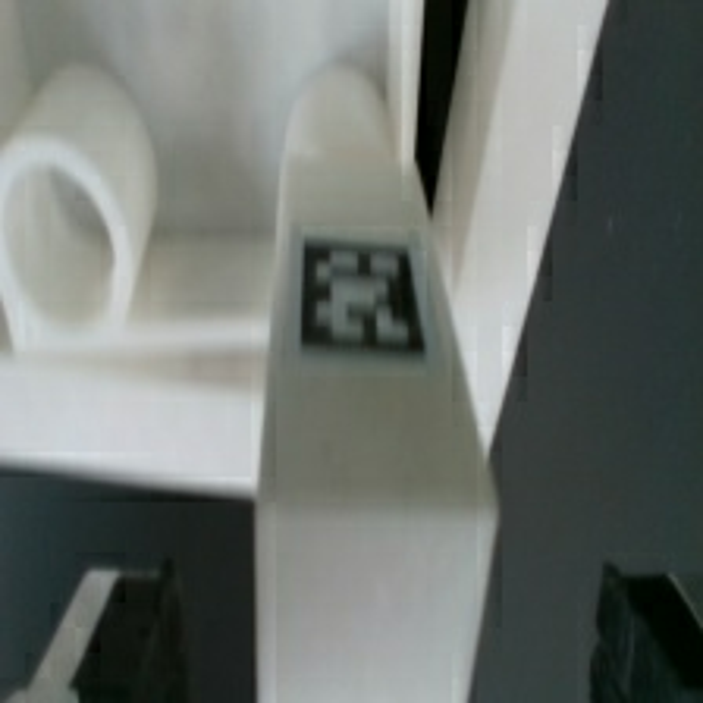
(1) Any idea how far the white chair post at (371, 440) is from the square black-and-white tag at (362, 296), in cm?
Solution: 2.1 centimetres
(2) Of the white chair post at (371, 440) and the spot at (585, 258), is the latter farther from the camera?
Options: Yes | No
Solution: Yes
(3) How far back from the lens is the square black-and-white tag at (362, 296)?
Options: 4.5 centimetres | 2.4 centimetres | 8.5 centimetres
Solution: 8.5 centimetres
